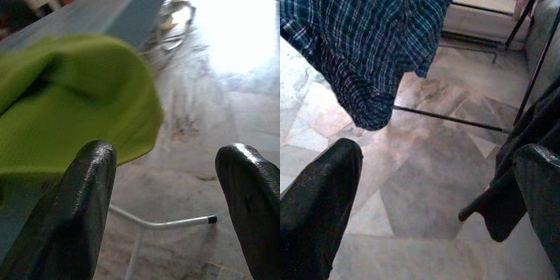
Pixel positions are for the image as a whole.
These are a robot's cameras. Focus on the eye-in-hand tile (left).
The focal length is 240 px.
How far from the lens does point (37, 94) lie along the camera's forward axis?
12.0 centimetres

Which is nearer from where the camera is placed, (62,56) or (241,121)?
(62,56)

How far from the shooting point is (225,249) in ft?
2.36

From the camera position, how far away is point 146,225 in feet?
2.41

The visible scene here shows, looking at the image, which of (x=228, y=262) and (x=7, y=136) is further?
(x=228, y=262)

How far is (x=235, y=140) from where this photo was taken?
36.54 inches

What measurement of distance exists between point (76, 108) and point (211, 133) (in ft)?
3.10

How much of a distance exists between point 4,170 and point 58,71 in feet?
0.18

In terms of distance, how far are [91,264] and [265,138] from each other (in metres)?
0.94

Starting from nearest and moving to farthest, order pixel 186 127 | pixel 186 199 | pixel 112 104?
pixel 112 104
pixel 186 199
pixel 186 127

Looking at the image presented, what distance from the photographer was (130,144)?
0.418 feet

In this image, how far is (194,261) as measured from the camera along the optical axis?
0.74m

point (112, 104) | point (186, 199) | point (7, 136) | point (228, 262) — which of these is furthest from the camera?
point (186, 199)

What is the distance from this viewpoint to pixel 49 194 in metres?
0.07

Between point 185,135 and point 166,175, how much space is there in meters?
0.21

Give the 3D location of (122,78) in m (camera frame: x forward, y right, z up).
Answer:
(0.130, -0.009, 0.034)

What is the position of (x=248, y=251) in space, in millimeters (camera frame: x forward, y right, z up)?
(75, 35, -36)

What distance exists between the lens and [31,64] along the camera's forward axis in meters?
0.12

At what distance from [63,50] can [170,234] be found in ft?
2.65

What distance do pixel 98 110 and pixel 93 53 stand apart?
0.03m

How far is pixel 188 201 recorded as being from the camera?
0.86 m

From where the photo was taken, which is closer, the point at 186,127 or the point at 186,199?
the point at 186,199

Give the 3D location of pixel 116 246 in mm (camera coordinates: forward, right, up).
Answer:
(882, -86, -396)
